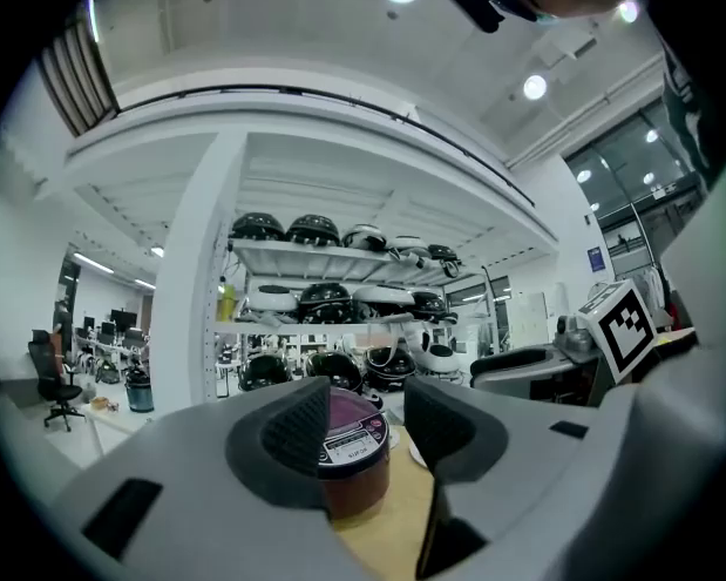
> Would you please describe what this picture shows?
A wide-angle view from a gripper shows a dark red, round appliance-like object between its jaws, with shelves of black and white rounded items in a bright workspace behind.
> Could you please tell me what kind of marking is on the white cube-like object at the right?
A black-and-white square fiducial marker
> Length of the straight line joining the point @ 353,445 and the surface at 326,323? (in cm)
roughly 65.8 centimeters
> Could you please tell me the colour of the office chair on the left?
Black
